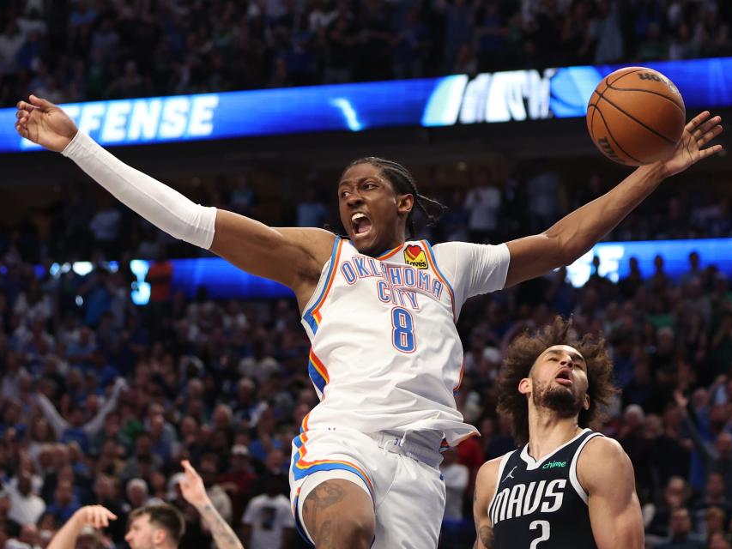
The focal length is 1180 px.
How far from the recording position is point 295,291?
14.6 feet

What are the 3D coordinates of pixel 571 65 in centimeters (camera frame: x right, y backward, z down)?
(281, -1616, -285)

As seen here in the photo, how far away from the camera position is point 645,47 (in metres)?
15.8

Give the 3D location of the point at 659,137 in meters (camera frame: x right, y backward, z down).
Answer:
(1.17, -4.72, -0.54)

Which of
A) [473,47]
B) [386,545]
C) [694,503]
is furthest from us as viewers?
[473,47]

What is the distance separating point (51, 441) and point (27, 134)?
960 cm

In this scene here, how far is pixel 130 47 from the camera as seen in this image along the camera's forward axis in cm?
1914

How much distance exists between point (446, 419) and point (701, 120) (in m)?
1.71

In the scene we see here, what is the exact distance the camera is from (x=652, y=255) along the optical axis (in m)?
15.4

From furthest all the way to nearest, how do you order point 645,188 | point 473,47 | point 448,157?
point 448,157 → point 473,47 → point 645,188

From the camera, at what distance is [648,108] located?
4716 millimetres

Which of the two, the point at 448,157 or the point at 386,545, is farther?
the point at 448,157

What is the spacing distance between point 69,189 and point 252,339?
781 cm

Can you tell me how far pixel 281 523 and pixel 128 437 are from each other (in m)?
3.13

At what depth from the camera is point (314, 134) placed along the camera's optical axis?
1820 centimetres

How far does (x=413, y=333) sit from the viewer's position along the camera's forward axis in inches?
166

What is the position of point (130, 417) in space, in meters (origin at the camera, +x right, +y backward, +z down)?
(-2.64, -13.28, 1.61)

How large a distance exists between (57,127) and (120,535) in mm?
7593

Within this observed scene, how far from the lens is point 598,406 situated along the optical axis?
5.10m

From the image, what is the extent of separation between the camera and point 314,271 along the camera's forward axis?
4.38 m

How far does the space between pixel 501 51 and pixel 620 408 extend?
685 centimetres

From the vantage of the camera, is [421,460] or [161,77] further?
[161,77]

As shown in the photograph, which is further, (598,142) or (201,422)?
(201,422)
